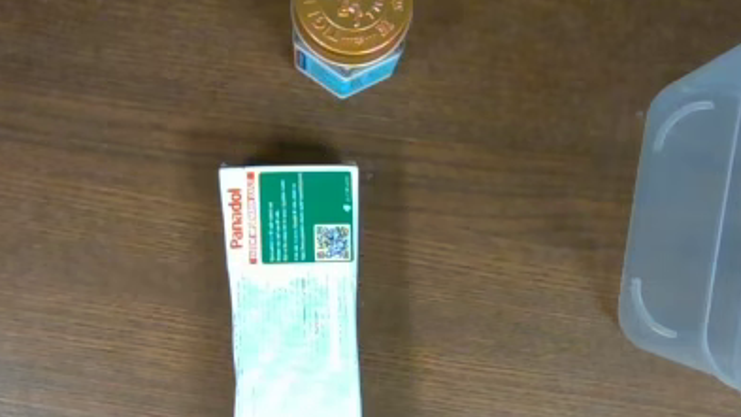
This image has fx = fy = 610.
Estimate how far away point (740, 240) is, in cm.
18.5
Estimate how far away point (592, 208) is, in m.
0.259
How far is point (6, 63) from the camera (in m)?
0.241
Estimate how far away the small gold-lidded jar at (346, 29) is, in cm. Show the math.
True size ≈ 3.7 cm
Endpoints: (295, 29), (408, 29)
Apparent size = 408 - 295 = 113 px
Depth = focal length * true size / apparent size = 610 * 3.7 / 113 = 20.0 cm
